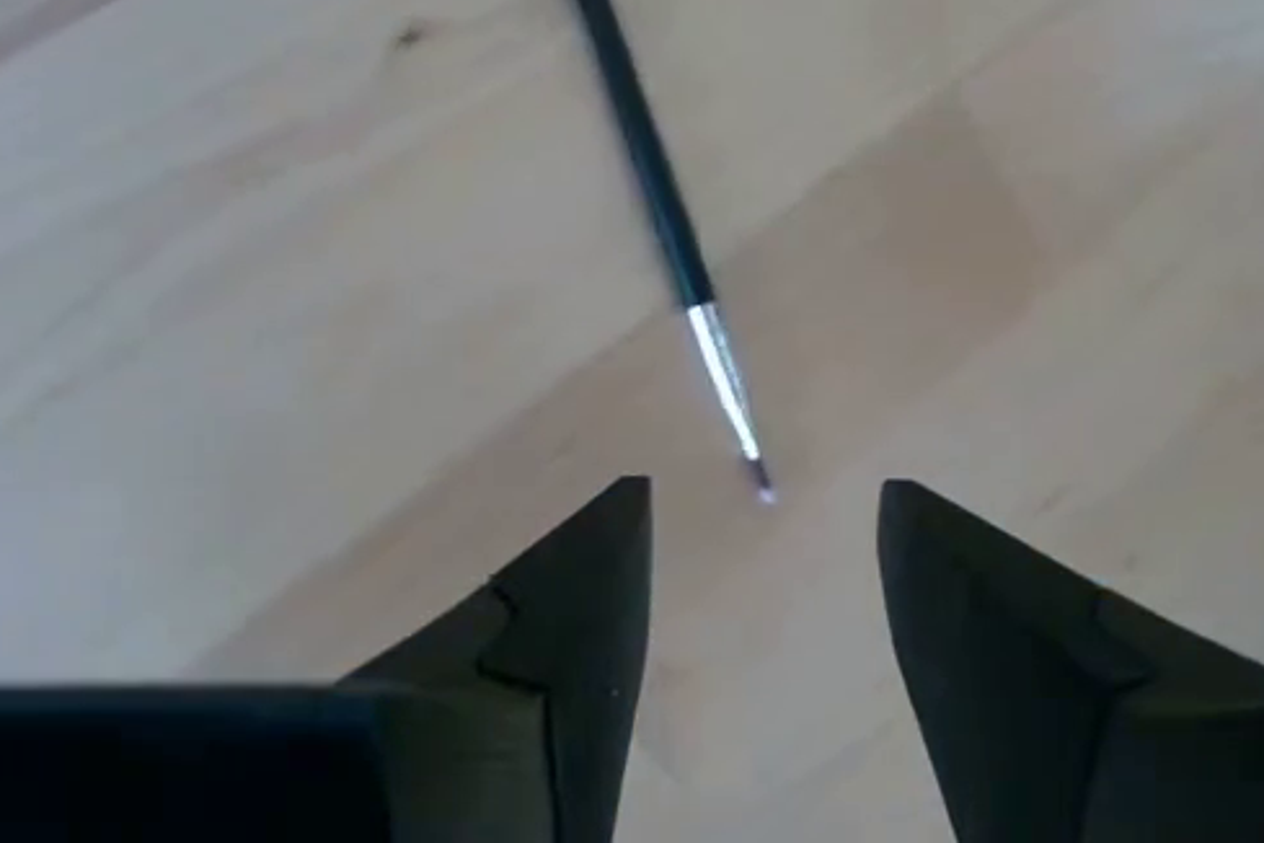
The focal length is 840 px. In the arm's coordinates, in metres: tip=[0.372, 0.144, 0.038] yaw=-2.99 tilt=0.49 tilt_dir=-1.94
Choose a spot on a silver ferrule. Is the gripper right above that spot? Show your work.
Silver ferrule: at (704, 314)
Going straight down, the gripper lands at: (683, 485)
Gap right in the picture ≈ 0.003 m
Gap up in the picture ≈ 0.032 m
Picture right, in the arm's axes = (cos(yaw), sin(yaw)) = (cos(-2.99), sin(-2.99)) = (-0.989, -0.151)
Picture up, in the arm's axes = (-sin(yaw), cos(yaw)) = (0.151, -0.989)
Move = gap right × picture right + gap up × picture up = 0.003 × (-0.989, -0.151) + 0.032 × (0.151, -0.989) = (0.002, -0.032) m
Goal = tip + move = (0.372, 0.144) + (0.002, -0.032) = (0.374, 0.112) m
Distance to move = √(0.002² + (-0.032)²) = 0.032 m
Lined up (within 0.02 m)? 0.032 ≥ 0.02, so no
